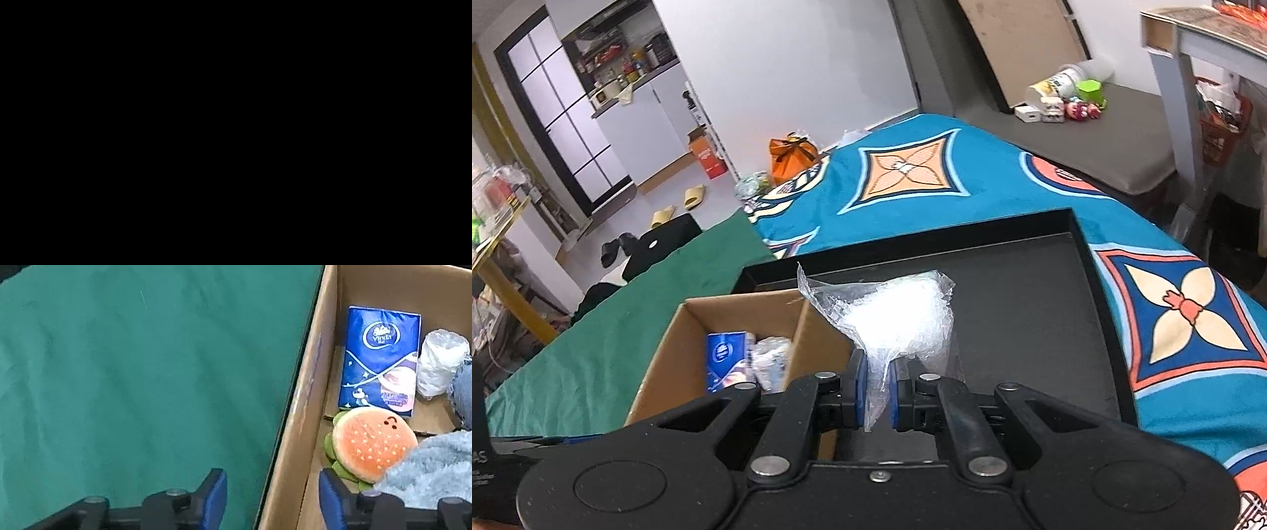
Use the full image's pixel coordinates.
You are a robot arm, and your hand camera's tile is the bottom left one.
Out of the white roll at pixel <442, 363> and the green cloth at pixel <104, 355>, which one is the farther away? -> The green cloth.
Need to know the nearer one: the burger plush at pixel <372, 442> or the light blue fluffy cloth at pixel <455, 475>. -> The light blue fluffy cloth.
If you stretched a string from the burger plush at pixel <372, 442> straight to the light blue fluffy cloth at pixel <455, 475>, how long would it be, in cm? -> Around 6.8 centimeters.
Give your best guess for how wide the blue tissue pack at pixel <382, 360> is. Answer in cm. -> Around 4.6 centimeters.
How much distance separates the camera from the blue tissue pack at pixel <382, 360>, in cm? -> Around 22.2 centimeters.
